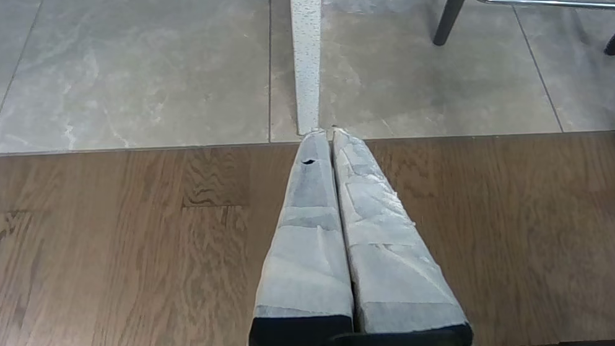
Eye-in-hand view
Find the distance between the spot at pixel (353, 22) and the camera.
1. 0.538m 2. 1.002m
2
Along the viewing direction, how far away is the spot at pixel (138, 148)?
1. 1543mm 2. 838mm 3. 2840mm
2
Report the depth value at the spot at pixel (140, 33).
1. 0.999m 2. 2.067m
1
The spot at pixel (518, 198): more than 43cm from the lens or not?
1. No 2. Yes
2
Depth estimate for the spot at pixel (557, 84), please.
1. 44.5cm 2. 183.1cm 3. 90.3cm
3
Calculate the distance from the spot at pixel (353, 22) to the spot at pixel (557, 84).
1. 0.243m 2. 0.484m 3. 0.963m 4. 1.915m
2
